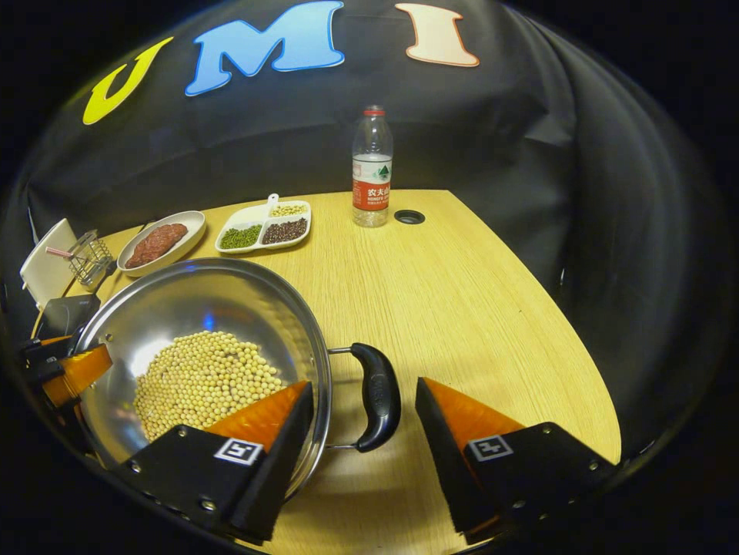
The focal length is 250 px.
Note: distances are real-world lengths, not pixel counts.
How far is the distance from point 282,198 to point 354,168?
0.230 m

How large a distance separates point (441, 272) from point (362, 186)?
0.180 m

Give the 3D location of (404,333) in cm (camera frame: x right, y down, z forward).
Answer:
(3.4, 6.1, 23.3)

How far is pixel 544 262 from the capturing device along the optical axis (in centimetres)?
56.7

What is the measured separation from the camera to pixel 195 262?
0.198m

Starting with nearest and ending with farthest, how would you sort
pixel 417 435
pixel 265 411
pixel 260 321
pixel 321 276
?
1. pixel 265 411
2. pixel 417 435
3. pixel 260 321
4. pixel 321 276

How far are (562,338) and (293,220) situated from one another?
0.436 meters

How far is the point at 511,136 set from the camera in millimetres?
408

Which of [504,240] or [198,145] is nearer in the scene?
[198,145]

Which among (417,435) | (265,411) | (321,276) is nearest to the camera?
(265,411)

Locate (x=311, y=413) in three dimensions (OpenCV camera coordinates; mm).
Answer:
(-32, 86, 116)

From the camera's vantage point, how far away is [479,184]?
505 mm

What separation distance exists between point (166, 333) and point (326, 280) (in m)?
0.203

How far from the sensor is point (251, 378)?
0.175 metres

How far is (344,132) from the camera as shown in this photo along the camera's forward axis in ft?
1.345

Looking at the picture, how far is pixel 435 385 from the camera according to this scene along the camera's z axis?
0.128m

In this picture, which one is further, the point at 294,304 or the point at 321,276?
the point at 321,276

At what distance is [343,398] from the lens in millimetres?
179

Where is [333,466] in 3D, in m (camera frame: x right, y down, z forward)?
(-0.025, 0.159, 0.130)

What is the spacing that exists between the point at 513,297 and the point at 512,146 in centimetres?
43.2

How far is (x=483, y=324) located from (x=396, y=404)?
16.5 centimetres

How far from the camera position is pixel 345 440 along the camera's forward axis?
14.9cm
